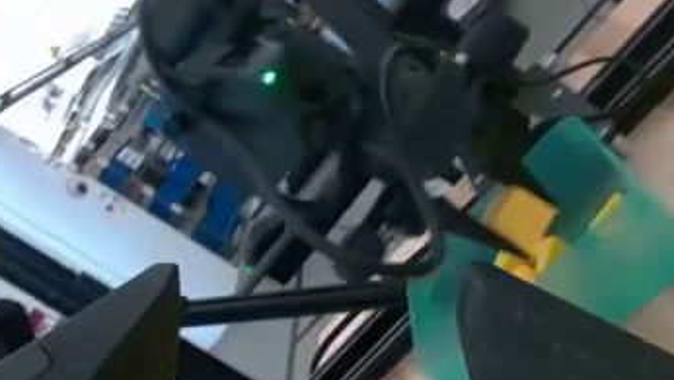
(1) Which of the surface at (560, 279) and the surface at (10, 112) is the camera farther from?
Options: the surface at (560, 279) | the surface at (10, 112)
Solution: the surface at (10, 112)
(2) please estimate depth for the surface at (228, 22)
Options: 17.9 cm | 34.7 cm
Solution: 34.7 cm
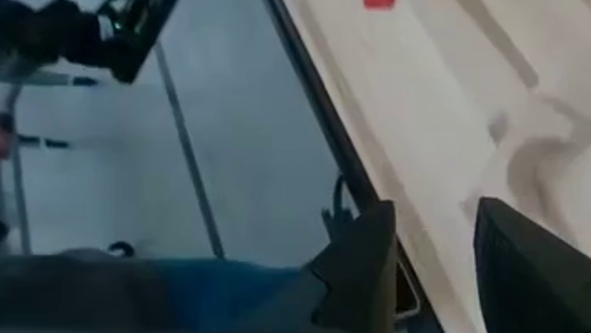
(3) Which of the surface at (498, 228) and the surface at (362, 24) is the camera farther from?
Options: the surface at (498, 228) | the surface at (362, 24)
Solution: the surface at (362, 24)
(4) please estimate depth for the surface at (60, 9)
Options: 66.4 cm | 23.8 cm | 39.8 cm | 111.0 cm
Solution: 66.4 cm
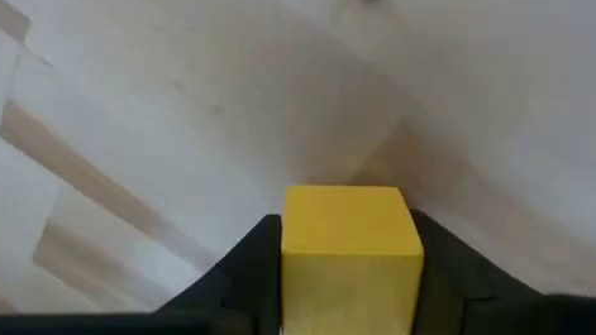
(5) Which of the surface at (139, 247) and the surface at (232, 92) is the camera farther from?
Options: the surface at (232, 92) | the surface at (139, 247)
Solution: the surface at (139, 247)
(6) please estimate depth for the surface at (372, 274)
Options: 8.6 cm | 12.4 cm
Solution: 8.6 cm
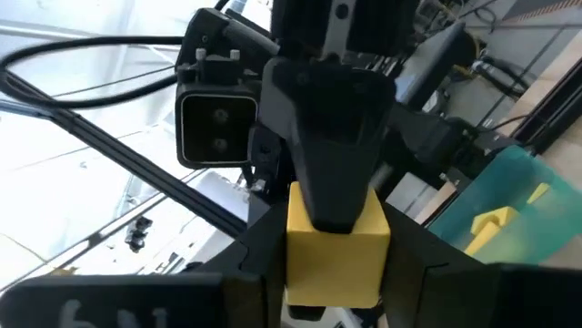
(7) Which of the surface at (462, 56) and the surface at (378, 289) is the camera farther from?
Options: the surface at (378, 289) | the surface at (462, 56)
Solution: the surface at (462, 56)
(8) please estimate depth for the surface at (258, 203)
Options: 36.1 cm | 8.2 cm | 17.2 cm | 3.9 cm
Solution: 17.2 cm
